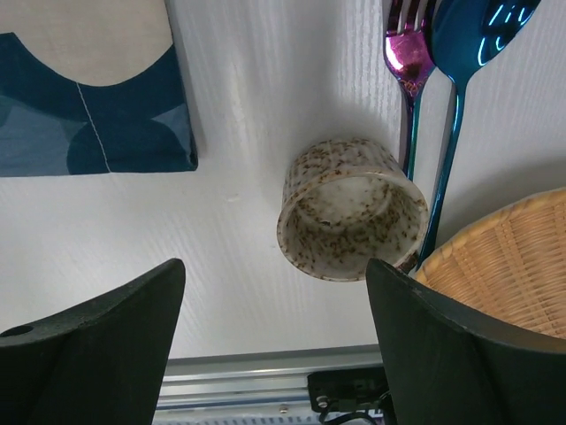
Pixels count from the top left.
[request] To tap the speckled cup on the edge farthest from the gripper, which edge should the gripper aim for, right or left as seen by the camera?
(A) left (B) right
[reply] (B) right
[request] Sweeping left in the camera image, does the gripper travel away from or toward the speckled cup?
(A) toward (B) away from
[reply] (B) away from
